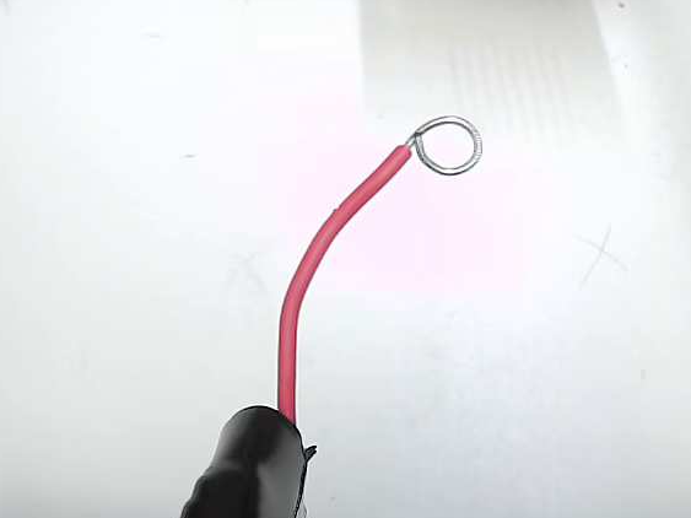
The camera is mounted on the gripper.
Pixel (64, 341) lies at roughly 24 cm from the camera.
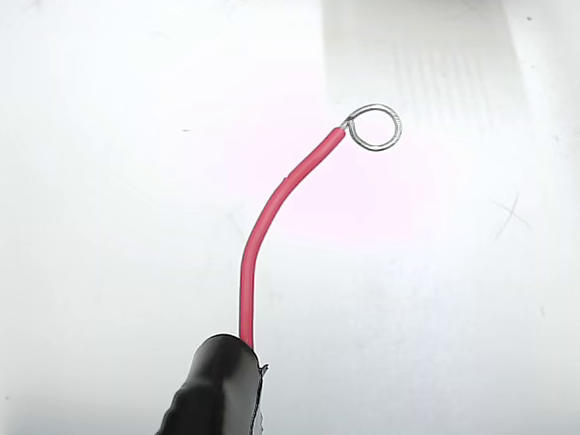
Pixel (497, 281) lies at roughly 24 cm from the camera.
